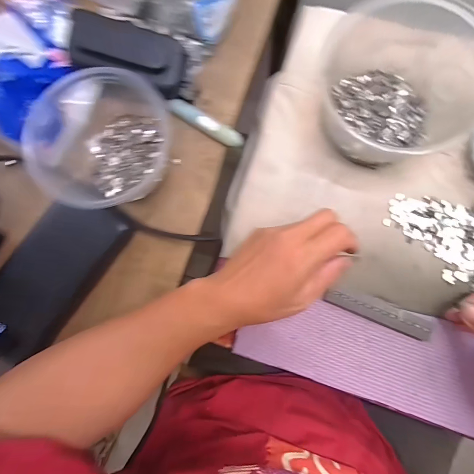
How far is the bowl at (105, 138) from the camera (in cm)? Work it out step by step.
Edge pixels: (21, 135), (171, 135)
True size ~ 13.1 cm
Size in pixels = 171 - 21 = 150 px
Focal length ~ 280 px
Depth = focal length * true size / size in pixels = 280 * 13.1 / 150 = 24.5 cm
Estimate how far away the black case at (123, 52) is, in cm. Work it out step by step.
Edge pixels: (70, 34), (185, 74)
True size ~ 10.7 cm
Size in pixels = sqrt((185 - 70)**2 + (74 - 34)**2) = 122 px
Depth = focal length * true size / size in pixels = 280 * 10.7 / 122 = 24.6 cm
